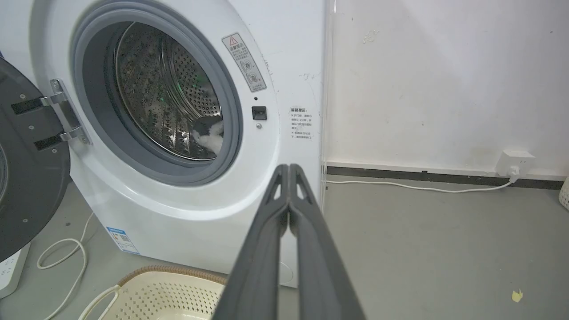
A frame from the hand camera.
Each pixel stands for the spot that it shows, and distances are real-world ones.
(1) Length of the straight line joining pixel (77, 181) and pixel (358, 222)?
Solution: Around 0.816 meters
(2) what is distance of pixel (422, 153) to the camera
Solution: Around 0.837 meters
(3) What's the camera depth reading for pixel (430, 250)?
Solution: Around 0.634 meters
